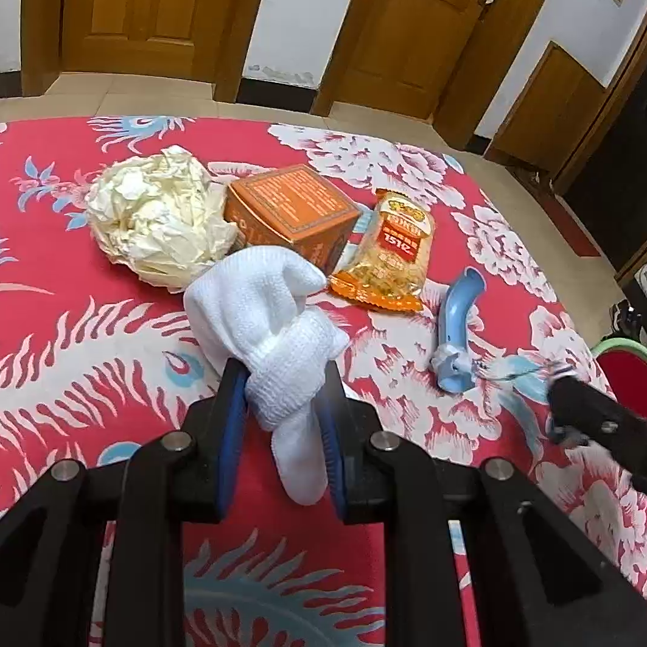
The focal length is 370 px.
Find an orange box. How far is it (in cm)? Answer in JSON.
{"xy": [292, 207], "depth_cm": 16.0}
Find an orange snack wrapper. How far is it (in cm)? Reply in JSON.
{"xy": [387, 271], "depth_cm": 19.2}
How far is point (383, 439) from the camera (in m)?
0.08
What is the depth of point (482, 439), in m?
0.16
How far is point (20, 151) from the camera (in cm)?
20.3
